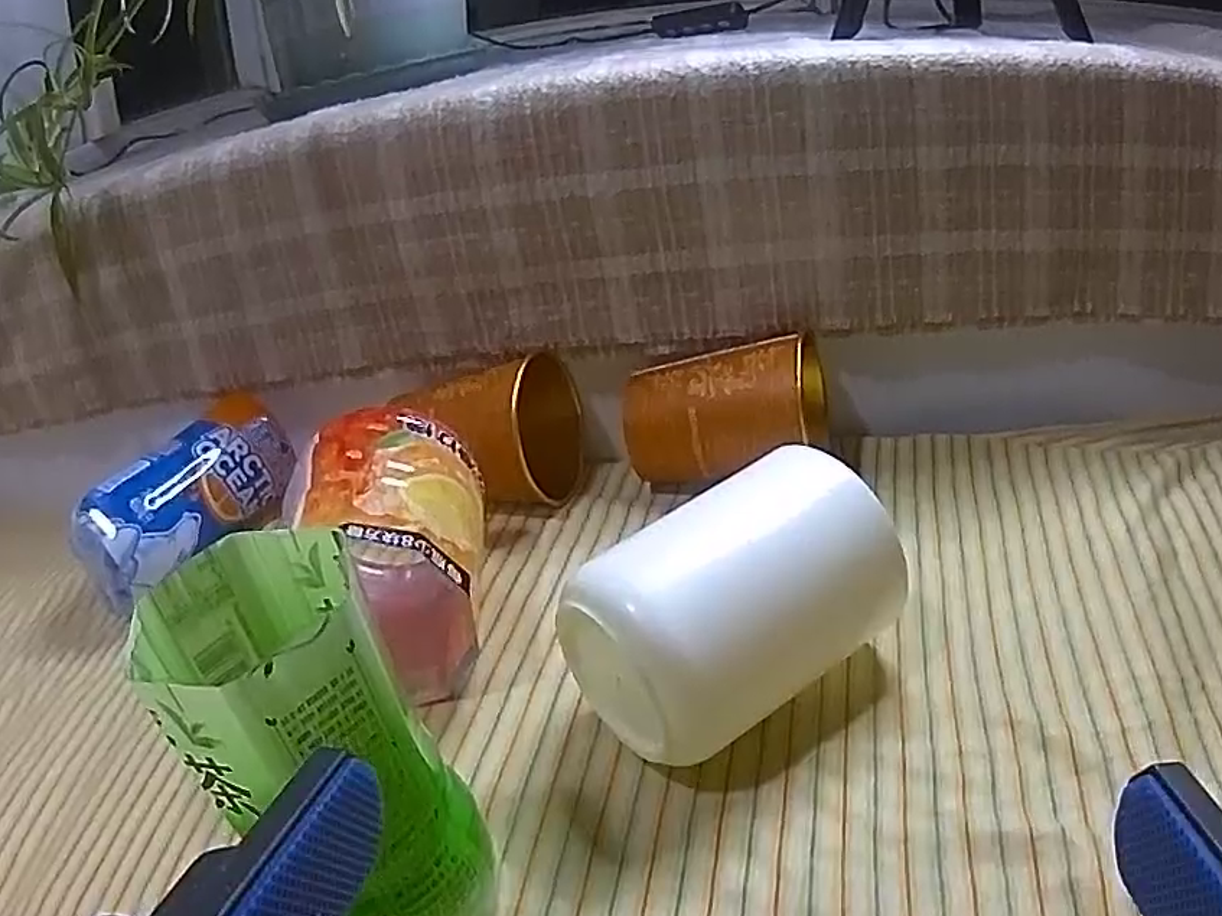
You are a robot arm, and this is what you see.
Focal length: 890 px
- What is the real-world size of the white cup located at (737,599) at its longest (mm)? Roughly is fine. Say it as you would aloud.
- one hundred eleven millimetres
- Can you tell whether the white cup located at (737,599) is broader than 50 millimetres? (Y/N)
- Y
- Distance of the white cup located at (737,599) relative to the striped cloth located at (730,188) (mm)? Roughly is fine. Say it as you would aloud.
- two hundred three millimetres
